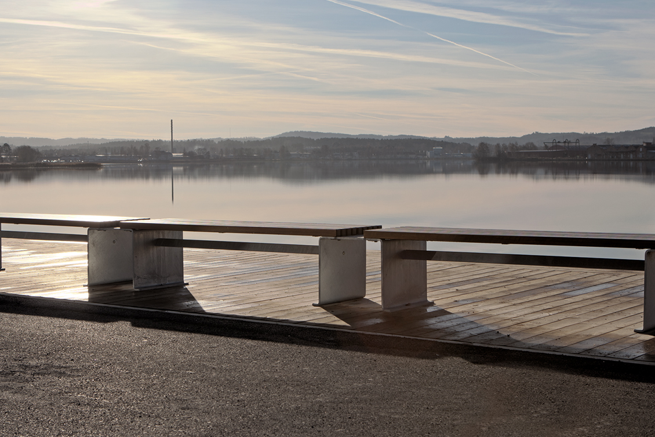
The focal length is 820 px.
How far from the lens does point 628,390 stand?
3825mm

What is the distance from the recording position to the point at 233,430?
3.24 m

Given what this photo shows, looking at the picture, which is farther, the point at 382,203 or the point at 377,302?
the point at 382,203

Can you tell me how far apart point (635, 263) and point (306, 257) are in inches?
200

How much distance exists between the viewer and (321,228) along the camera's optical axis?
5.93 meters

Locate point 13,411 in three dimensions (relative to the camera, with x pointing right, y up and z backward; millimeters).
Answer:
(-1345, -826, -3480)

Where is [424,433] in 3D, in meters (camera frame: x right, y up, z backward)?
(0.38, -0.84, -3.22)

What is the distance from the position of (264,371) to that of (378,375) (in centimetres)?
57

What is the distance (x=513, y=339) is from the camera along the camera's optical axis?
16.0 ft

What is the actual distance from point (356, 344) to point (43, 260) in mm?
5096

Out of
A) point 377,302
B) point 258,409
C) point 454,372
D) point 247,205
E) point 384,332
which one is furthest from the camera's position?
point 247,205

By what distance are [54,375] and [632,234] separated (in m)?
3.56

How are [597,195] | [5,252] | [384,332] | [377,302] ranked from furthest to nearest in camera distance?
1. [597,195]
2. [5,252]
3. [377,302]
4. [384,332]

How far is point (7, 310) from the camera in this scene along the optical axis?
5.85 meters

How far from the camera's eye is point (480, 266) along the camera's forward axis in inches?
327

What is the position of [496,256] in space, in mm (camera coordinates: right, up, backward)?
(1125, -255, -5511)

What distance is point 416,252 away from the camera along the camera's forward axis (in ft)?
19.5

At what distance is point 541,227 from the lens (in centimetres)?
2482

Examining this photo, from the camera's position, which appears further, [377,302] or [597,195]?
[597,195]

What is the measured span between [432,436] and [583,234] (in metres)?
2.59

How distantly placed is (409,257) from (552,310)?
1069mm

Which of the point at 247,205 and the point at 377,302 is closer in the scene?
the point at 377,302

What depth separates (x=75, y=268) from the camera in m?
8.08
